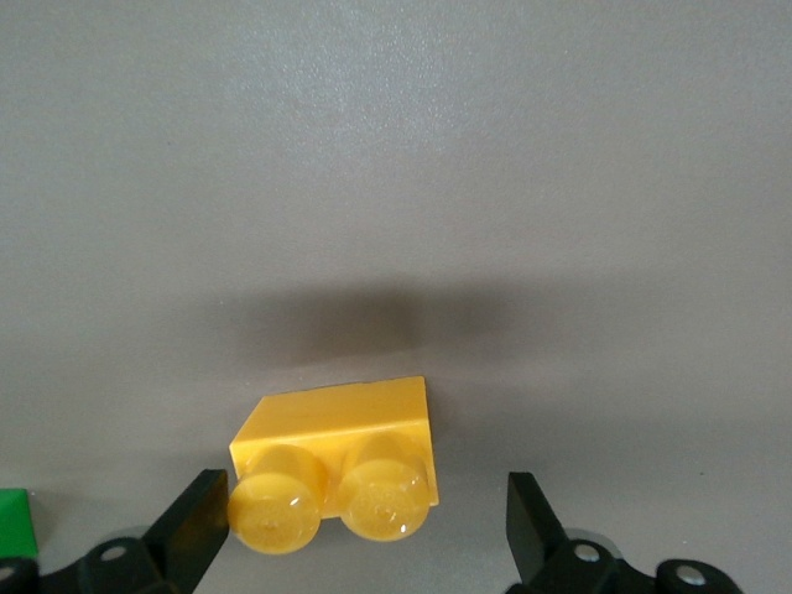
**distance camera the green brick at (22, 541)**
Approx. 18.9 cm.

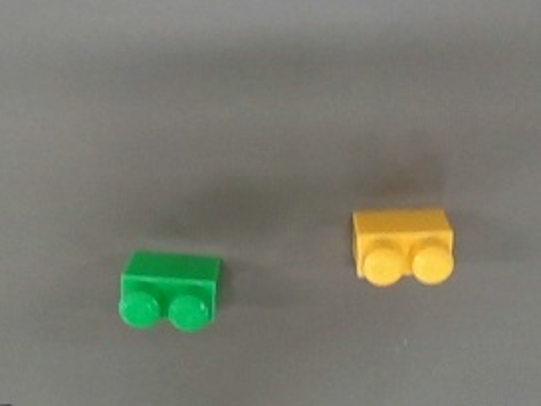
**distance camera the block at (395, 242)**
Approx. 49.6 cm.

